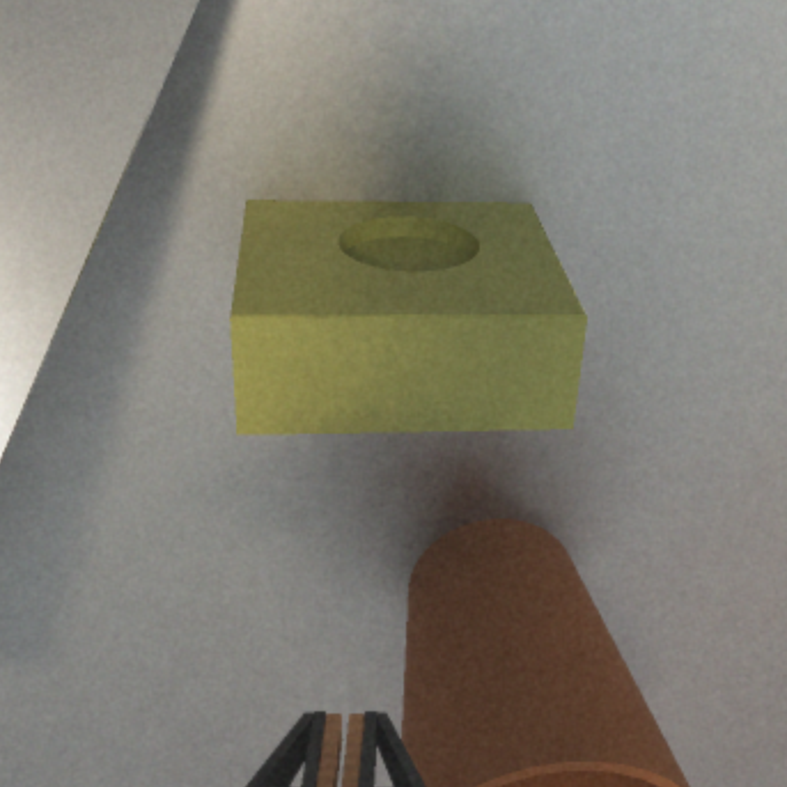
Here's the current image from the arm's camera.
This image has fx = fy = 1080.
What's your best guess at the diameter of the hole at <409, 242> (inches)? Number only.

1.3

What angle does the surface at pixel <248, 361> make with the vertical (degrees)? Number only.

90

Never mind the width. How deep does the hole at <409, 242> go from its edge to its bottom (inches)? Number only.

0.2

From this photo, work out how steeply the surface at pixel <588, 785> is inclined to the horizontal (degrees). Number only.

83

